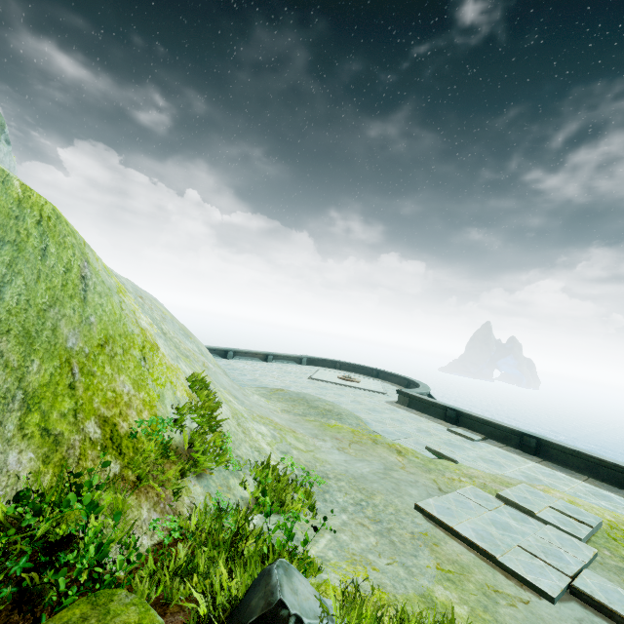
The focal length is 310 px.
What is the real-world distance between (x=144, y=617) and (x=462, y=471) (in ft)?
30.1

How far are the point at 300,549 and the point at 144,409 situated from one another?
3091 millimetres

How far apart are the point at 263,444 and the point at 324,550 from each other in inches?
117

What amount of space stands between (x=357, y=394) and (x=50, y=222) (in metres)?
18.5

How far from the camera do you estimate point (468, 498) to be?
713cm

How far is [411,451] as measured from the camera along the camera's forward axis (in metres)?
9.95

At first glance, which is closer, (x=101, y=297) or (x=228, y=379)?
(x=101, y=297)

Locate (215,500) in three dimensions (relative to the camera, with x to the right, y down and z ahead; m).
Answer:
(-1.44, 2.83, 4.68)

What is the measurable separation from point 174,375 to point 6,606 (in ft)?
11.5

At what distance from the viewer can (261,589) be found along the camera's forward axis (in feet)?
7.31

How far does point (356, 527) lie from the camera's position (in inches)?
213

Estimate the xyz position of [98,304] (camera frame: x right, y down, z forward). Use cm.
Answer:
(-333, -11, 488)

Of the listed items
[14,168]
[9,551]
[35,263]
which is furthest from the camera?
[14,168]

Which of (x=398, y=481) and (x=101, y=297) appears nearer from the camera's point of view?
(x=101, y=297)

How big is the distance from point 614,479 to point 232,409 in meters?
14.5

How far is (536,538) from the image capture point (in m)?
5.93

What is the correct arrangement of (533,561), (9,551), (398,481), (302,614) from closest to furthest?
1. (302,614)
2. (9,551)
3. (533,561)
4. (398,481)

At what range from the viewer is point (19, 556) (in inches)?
110

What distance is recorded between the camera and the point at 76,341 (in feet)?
14.2

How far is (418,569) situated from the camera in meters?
4.66

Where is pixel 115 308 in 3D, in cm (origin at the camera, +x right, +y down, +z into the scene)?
(-324, -6, 515)

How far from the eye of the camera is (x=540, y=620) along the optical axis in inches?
168

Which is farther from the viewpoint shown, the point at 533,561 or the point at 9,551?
the point at 533,561
